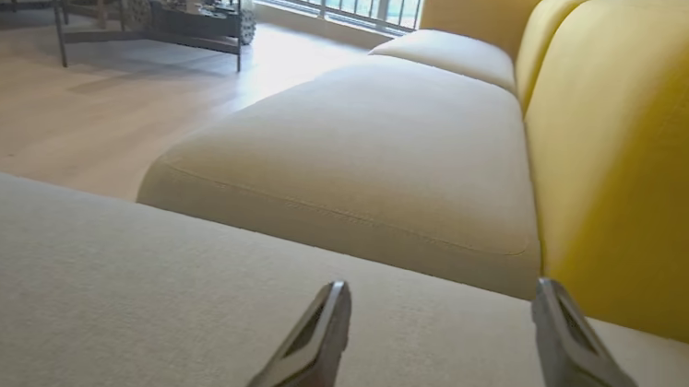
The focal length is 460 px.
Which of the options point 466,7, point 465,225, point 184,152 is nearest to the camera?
point 465,225

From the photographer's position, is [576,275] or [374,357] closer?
[374,357]

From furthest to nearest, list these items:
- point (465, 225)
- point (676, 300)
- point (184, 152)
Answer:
point (184, 152), point (465, 225), point (676, 300)

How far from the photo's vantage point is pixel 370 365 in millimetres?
294

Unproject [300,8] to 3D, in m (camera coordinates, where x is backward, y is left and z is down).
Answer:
(-4.107, 0.338, -1.509)

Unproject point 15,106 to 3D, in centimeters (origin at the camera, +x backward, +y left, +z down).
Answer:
(-166.2, 102.2, -26.4)

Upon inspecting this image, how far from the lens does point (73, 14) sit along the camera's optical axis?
2961 mm

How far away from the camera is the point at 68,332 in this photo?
0.984ft

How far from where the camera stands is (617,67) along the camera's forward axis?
0.586 m

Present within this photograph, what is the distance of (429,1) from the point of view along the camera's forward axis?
279.0 centimetres

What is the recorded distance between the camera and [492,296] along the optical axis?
1.367ft

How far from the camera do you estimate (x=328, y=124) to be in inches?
31.51

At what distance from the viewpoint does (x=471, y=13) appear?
2.667 meters

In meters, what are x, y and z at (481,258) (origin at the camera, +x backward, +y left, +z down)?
(-0.563, -0.174, 0.082)

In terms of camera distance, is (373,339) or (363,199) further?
(363,199)

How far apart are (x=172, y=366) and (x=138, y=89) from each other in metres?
1.899

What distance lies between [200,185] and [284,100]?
32.8 centimetres

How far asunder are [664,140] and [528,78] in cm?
124.0

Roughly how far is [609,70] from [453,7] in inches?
90.54

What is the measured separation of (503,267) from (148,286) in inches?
15.94

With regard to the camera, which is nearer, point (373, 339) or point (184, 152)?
point (373, 339)

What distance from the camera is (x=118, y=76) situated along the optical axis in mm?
2111

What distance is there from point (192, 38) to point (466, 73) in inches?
66.40
